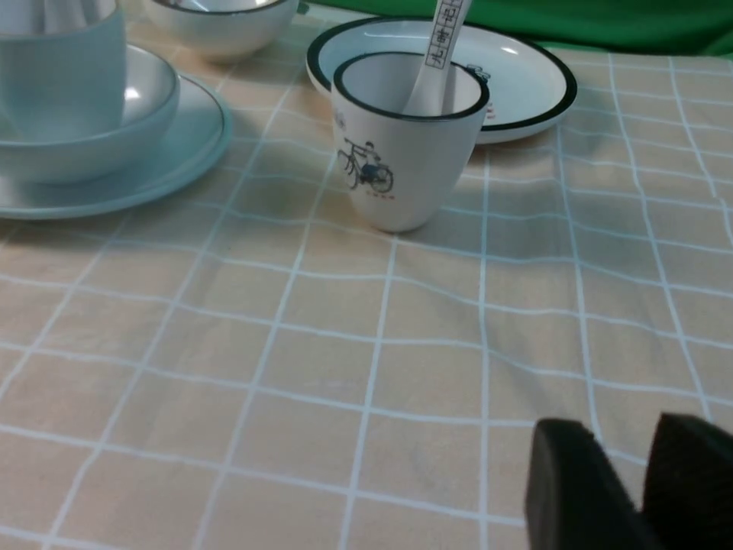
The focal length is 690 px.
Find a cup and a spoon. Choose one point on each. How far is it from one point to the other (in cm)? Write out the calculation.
Cup: pixel (402, 151), depth ~ 32.9 cm
Spoon: pixel (425, 104), depth ~ 37.1 cm
Gap across the image ~ 3.7 cm
Depth gap = 37.1 - 32.9 = 4.2 cm
Straight-line distance = sqrt(gap across the image**2 + depth gap**2) = sqrt(3.7**2 + 4.2**2) = 5.6 cm
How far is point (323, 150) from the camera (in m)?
0.441
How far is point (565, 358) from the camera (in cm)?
31.8
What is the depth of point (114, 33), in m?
0.337
